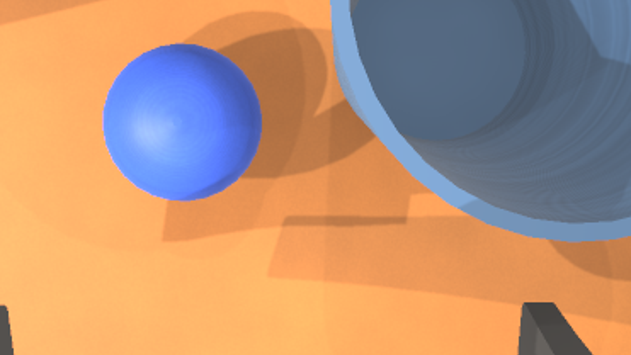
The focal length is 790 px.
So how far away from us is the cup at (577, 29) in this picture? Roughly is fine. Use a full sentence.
Looking through the camera, the cup at (577, 29) is about 8 inches away.
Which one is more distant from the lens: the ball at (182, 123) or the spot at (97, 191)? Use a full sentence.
Ranking the ball at (182, 123) and the spot at (97, 191) by depth, the farther comes out as the spot at (97, 191).
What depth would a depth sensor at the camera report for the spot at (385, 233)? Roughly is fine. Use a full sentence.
From the lens, the spot at (385, 233) is about 9 inches away.
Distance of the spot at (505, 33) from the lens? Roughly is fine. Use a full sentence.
The spot at (505, 33) sits 9 inches from the camera.
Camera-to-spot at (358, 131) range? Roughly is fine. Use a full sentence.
Along the camera's viewing axis, the spot at (358, 131) is 9 inches out.
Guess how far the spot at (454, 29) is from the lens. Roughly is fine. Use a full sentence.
The distance from the camera to the spot at (454, 29) is 9 inches.
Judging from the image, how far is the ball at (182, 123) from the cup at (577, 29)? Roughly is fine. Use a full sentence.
From the ball at (182, 123) to the cup at (577, 29) it is 4 inches.
